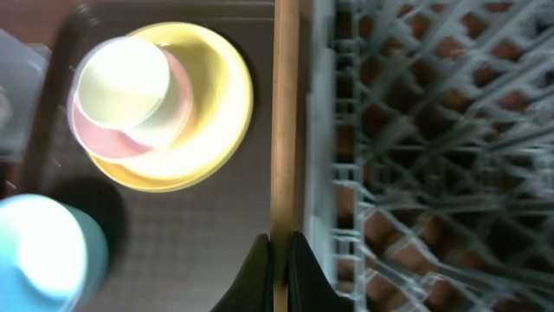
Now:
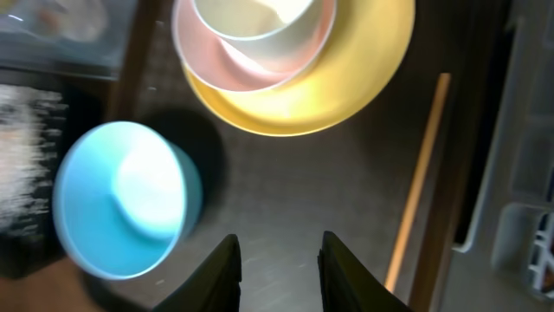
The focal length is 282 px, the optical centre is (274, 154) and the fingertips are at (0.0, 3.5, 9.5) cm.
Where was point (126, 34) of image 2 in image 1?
[29, 120]
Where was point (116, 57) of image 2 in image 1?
[20, 140]
